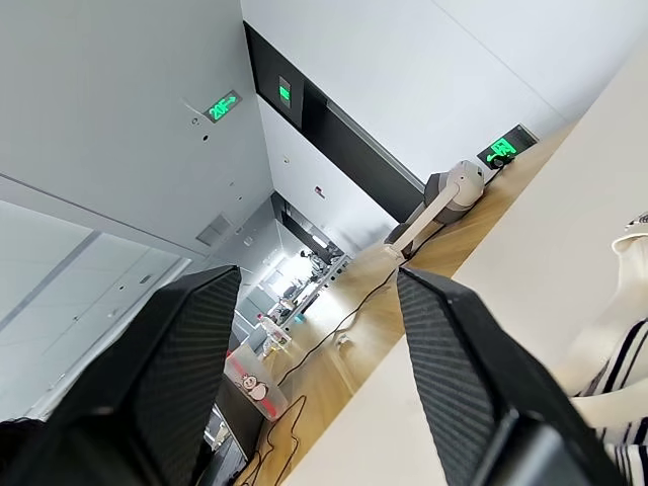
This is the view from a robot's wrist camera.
**Question:** How far is point <280, 456> from me, looking through this camera (cm)? A rough figure will do.
**Answer:** 50 cm

**Question:** How far from point <637, 467> is point <227, 302> (cm)? A rough figure will do.
**Answer:** 18 cm

**Question:** Camera distance of point <227, 302> (cm)? A rough figure will do.
**Answer:** 9 cm

**Question:** Which has the larger distance to the camera, point <637, 467> or point <299, 457>?
**Answer:** point <299, 457>

